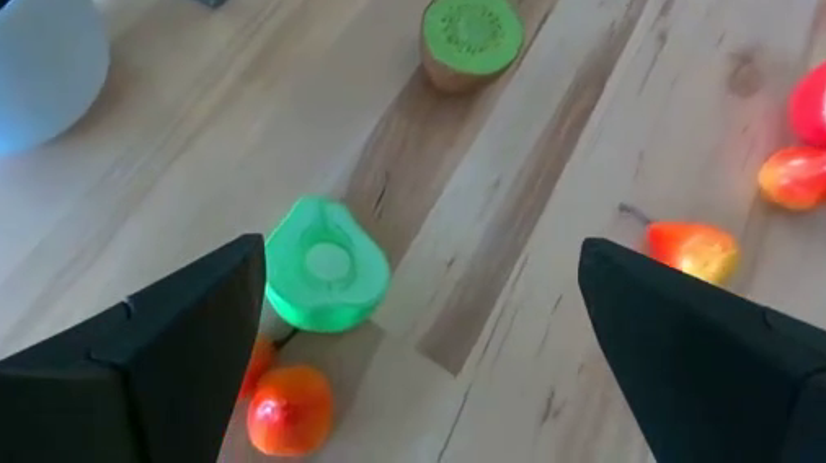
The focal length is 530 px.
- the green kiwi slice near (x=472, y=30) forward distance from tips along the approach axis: 0.153 m
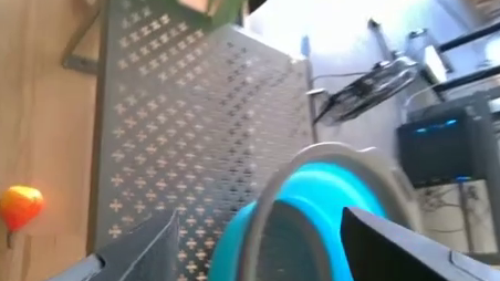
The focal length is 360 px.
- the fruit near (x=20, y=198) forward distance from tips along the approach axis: 0.158 m
